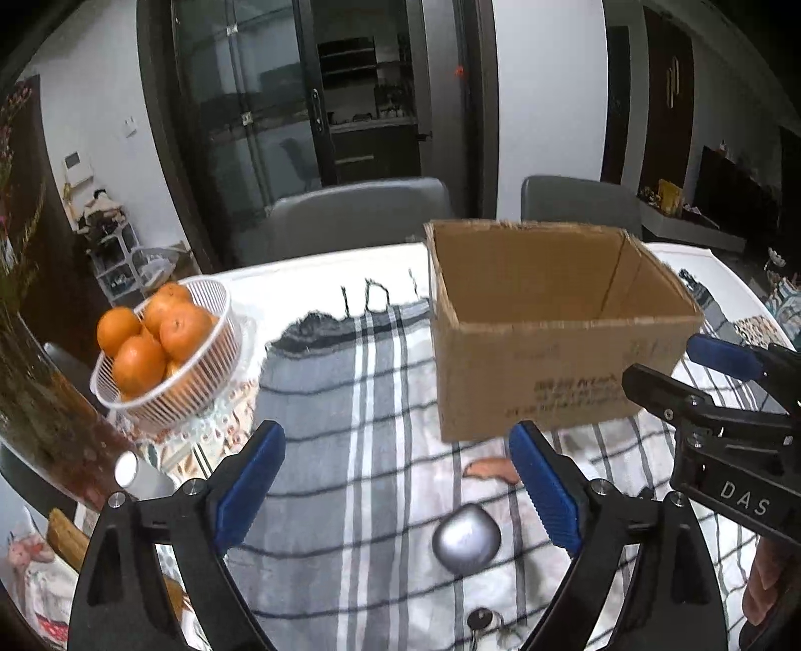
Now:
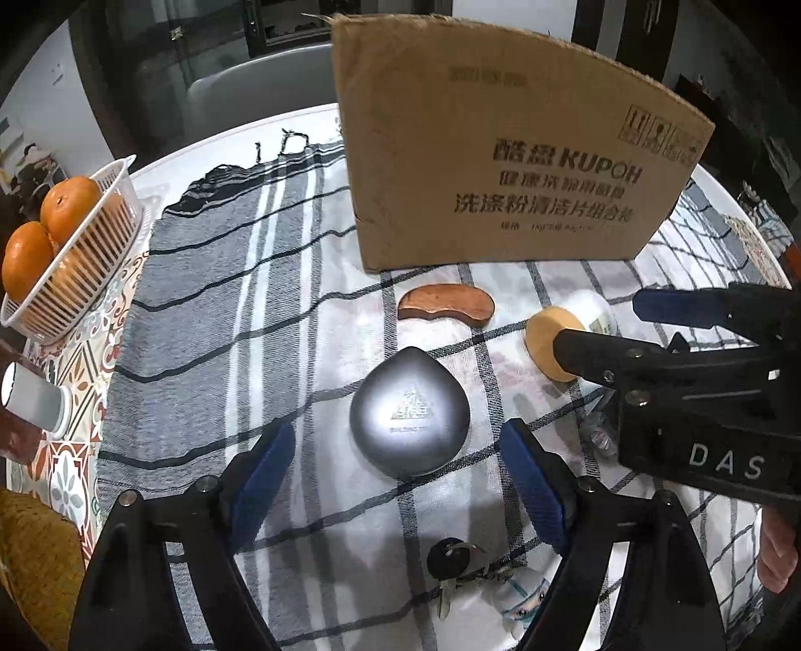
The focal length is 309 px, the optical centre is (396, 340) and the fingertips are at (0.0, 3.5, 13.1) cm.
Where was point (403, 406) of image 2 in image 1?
[463, 535]
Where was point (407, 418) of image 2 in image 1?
[464, 541]
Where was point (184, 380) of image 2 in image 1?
[307, 502]
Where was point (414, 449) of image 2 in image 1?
[467, 557]
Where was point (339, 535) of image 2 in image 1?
[417, 604]
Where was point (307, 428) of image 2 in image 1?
[403, 544]
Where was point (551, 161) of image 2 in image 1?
[571, 386]
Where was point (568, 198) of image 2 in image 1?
[582, 398]
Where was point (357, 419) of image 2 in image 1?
[437, 542]
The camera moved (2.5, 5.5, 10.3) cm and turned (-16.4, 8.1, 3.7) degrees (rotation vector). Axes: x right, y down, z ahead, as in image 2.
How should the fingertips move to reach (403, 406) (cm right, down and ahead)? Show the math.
Match in image 1: (463, 535)
Lens distortion: too large to triangulate
Depth ≈ 12.9 cm
Right of the camera = (x - centre x) · depth / focal length = (403 - 396) · 12.9 / 309 = 0.3 cm
Down from the camera = (y - centre y) · depth / focal length = (406 - 340) · 12.9 / 309 = 2.8 cm
Offset = (right, down, depth) - fingertips = (0.3, 2.8, 12.9) - (0.0, 3.5, 13.1) = (0.3, -0.7, -0.2) cm
Would the fingertips close on that exact spot? yes
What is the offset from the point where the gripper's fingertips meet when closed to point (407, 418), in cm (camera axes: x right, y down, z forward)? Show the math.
Match in image 1: (464, 541)
Lens distortion: too large to triangulate
Depth ≈ 12.7 cm
Right of the camera = (x - centre x) · depth / focal length = (407 - 396) · 12.7 / 309 = 0.5 cm
Down from the camera = (y - centre y) · depth / focal length = (418 - 340) · 12.7 / 309 = 3.2 cm
Offset = (right, down, depth) - fingertips = (0.5, 3.2, 12.7) - (0.0, 3.5, 13.1) = (0.5, -0.3, -0.4) cm
Would the fingertips close on that exact spot? yes
